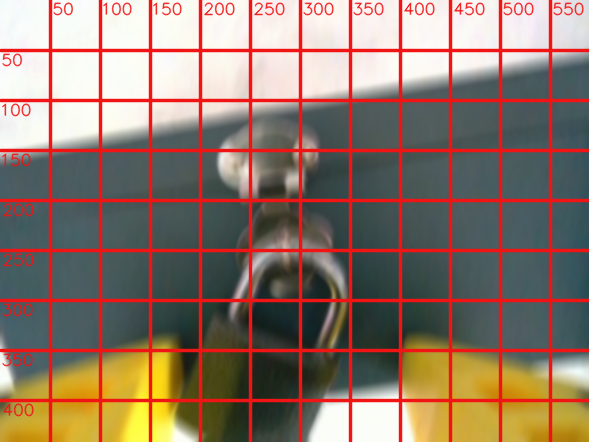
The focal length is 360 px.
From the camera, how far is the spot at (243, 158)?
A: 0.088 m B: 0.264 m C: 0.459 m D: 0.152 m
A
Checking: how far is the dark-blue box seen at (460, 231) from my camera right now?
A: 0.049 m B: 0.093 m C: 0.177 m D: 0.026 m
B
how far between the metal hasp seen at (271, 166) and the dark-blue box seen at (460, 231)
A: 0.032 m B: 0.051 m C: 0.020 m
B
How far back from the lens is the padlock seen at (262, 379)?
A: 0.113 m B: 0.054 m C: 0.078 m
C
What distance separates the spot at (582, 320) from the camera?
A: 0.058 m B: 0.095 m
B
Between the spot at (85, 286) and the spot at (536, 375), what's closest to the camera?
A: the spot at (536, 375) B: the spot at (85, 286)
A
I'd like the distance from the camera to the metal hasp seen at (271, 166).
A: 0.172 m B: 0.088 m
B
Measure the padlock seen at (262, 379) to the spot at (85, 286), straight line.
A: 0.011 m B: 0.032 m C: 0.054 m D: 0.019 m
C
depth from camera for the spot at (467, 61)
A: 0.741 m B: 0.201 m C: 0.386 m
B
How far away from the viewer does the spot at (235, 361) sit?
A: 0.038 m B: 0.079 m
B
